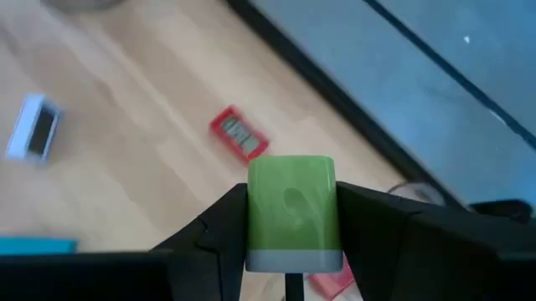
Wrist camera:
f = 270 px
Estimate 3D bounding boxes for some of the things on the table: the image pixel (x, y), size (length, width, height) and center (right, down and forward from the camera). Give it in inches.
- blue and white box: [37, 123]; [2.4, 0.7, 1.4]; [-8.8, -0.7, 10.3] in

